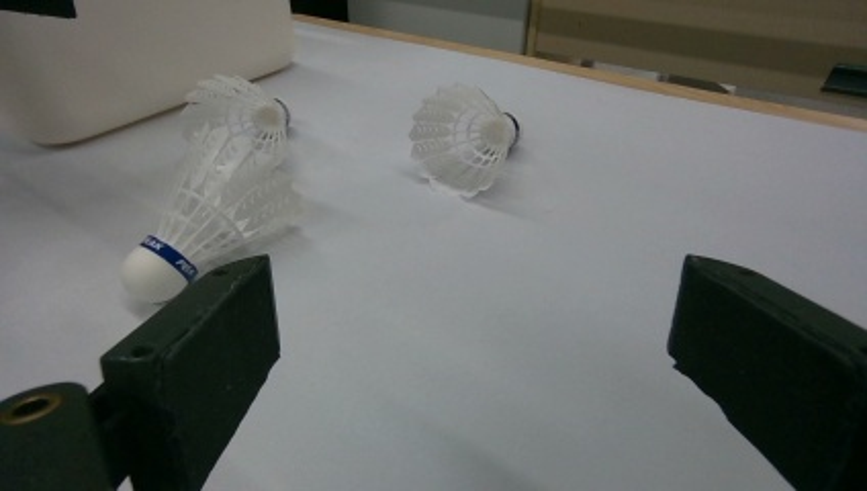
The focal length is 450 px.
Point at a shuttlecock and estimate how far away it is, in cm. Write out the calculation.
Position in the image: (465, 134)
Edges: (415, 113), (502, 163)
Size in the image = √((502 − 415)² + (163 − 113)²) = 100 px
Physical size ≈ 6.0 cm
Distance = focal length × physical size / size in the image = 450 × 6.0 / 100 = 27.0 cm
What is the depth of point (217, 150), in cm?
19.9
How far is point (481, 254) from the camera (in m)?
0.221
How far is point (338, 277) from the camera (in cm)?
21.0
